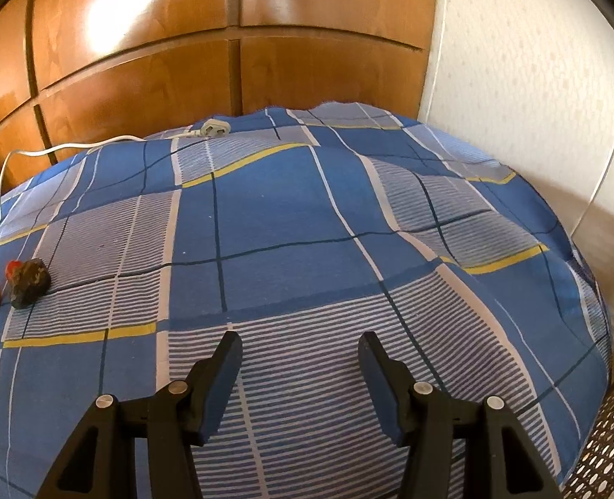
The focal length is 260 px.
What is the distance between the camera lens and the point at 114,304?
0.421ft

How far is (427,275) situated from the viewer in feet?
0.50

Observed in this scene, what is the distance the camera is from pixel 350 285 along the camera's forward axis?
6.03 inches

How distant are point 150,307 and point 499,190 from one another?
1.313ft

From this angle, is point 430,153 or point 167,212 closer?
point 167,212

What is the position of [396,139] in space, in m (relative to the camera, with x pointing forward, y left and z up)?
(0.342, -0.130, 0.161)

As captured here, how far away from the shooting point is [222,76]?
13.56 inches

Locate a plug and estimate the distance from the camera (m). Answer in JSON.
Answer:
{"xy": [216, 128], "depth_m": 0.291}

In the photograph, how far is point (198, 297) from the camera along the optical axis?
139 mm

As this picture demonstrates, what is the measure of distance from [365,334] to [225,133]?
0.29m

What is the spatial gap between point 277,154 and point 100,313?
187mm

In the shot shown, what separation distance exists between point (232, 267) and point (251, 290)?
0.071ft

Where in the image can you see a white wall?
(539, 98)

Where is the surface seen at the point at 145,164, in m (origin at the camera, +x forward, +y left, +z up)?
(0.239, 0.177, 0.097)

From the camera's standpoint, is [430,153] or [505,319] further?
[430,153]

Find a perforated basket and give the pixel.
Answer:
(611, 459)

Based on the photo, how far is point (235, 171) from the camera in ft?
0.74

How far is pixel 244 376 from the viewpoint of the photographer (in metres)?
0.11

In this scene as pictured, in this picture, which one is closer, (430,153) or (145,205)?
(145,205)

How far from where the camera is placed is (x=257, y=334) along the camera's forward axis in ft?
0.41
